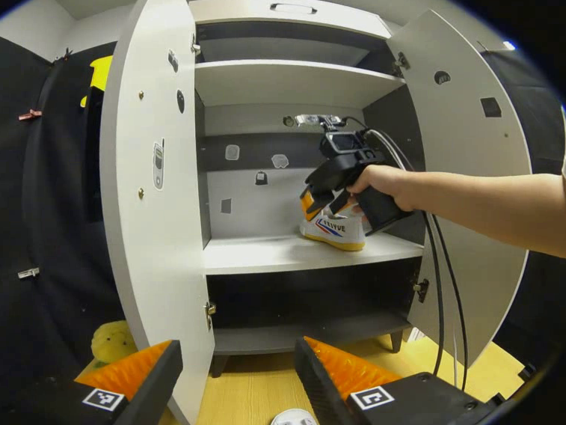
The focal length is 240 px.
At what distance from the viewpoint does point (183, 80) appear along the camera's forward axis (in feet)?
0.92

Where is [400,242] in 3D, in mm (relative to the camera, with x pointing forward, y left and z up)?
(510, -279, -71)

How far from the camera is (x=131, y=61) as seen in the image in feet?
0.41

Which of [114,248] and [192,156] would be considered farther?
[192,156]

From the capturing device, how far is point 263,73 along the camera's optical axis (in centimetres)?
45.2

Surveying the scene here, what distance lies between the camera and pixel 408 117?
468mm

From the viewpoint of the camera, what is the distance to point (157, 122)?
0.644 feet

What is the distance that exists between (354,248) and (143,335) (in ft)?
1.32

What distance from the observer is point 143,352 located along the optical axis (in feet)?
0.33

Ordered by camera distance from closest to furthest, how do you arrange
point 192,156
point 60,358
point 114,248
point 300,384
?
1. point 114,248
2. point 192,156
3. point 300,384
4. point 60,358

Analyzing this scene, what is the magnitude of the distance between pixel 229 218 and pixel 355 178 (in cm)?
41.4

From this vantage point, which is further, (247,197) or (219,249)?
(247,197)

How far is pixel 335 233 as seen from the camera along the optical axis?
48.7 cm

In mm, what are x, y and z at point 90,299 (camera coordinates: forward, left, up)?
(620, 704, -367)

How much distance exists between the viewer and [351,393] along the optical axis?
6.9 centimetres

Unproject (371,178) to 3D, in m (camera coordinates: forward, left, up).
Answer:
(0.294, -0.116, 0.051)

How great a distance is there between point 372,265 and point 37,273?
1172mm

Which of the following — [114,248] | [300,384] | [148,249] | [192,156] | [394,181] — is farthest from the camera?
[300,384]

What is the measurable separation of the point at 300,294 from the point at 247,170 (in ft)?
1.35

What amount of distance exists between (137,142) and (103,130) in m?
0.04

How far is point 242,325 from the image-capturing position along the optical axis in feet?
1.51

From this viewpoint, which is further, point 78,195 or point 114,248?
point 78,195

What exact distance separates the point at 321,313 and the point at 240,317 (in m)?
0.19
